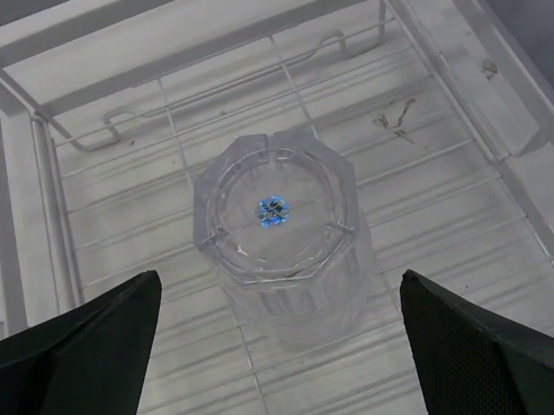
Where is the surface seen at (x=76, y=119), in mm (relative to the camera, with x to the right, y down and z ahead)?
(-167, -73, 371)

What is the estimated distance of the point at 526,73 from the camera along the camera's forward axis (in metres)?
0.200

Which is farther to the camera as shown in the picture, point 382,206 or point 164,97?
point 164,97

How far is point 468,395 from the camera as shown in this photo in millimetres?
95

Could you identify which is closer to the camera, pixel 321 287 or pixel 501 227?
pixel 321 287

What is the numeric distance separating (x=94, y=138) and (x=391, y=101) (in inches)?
9.31

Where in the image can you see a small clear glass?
(284, 233)

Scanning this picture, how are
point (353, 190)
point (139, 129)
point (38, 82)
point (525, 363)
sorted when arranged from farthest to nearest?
point (38, 82) → point (139, 129) → point (353, 190) → point (525, 363)

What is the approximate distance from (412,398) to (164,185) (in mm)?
223

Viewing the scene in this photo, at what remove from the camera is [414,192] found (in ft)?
0.996

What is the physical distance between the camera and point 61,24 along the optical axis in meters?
0.264

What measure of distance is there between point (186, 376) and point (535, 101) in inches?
9.69

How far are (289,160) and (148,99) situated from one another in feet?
0.761

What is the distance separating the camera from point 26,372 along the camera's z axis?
2.90 inches

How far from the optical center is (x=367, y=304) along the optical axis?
279 millimetres

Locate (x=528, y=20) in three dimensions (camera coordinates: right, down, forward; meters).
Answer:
(0.205, -0.152, 0.361)

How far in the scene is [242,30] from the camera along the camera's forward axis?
314 millimetres

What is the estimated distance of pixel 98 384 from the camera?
10.1cm
